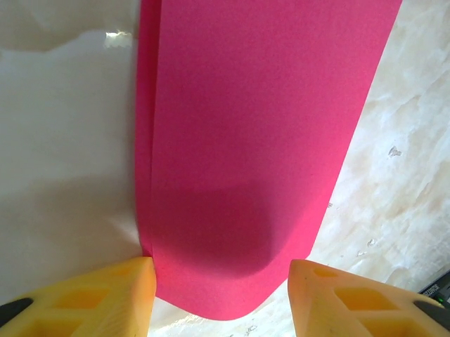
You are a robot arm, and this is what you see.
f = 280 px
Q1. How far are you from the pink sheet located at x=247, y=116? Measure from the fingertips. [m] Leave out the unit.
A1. 0.05

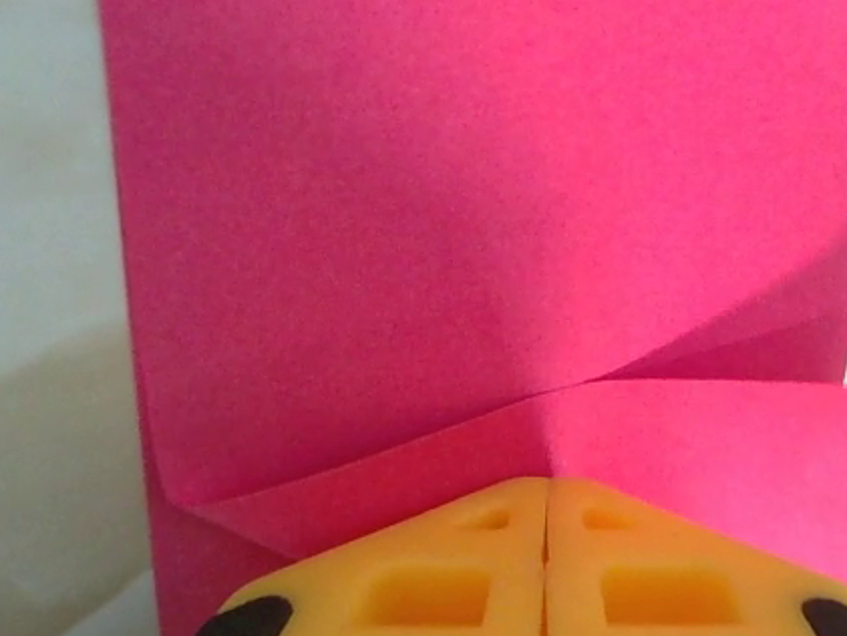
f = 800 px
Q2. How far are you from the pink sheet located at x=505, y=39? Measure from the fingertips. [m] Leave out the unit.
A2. 0.06

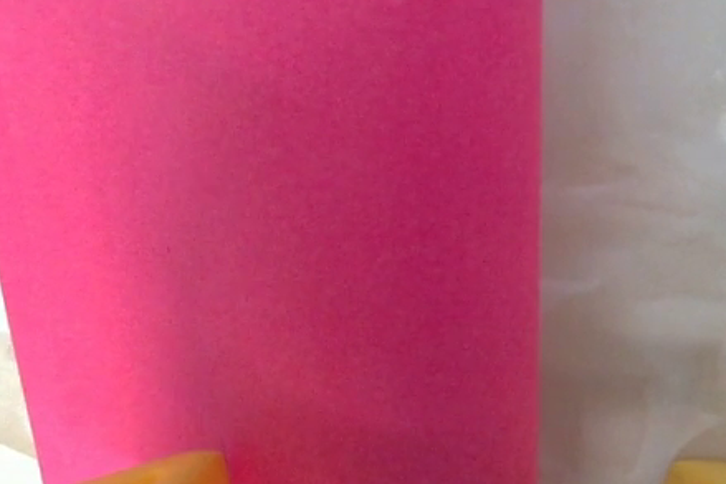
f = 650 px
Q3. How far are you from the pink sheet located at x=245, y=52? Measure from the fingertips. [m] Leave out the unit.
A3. 0.07

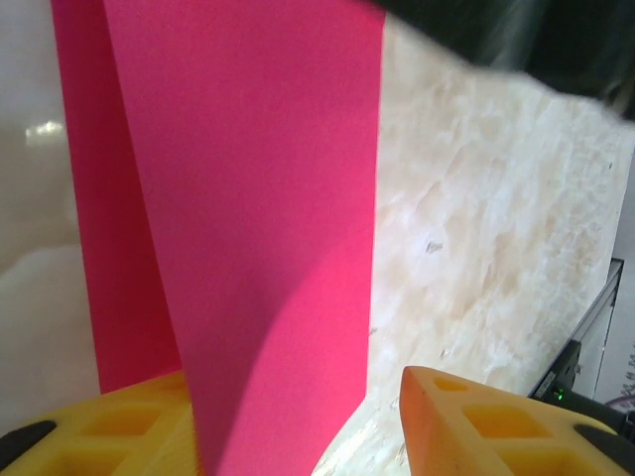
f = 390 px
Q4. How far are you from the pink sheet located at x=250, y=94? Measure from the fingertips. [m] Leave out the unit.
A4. 0.07

